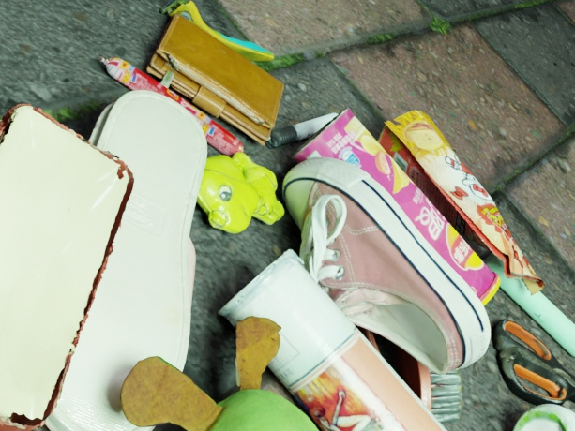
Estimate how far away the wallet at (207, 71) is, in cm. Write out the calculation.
Opposite edges: (159, 42), (276, 118)
Actual size across the line of sight ~ 13.1 cm
Size in the image = sqrt((276 - 159)**2 + (118 - 42)**2) = 140 px
Focal length ~ 860 px
Depth = focal length * actual size / size in the image = 860 * 13.1 / 140 = 80.5 cm
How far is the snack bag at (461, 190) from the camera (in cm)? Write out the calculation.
Opposite edges: (394, 118), (543, 286)
Actual size across the line of sight ~ 22.6 cm
Size in the image = sqrt((543 - 394)**2 + (286 - 118)**2) = 225 px
Depth = focal length * actual size / size in the image = 860 * 22.6 / 225 = 86.4 cm
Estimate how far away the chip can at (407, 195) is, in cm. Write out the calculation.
Opposite edges: (319, 131), (489, 301)
Actual size across the line of sight ~ 21.9 cm
Size in the image = sqrt((489 - 319)**2 + (301 - 131)**2) = 240 px
Depth = focal length * actual size / size in the image = 860 * 21.9 / 240 = 78.5 cm
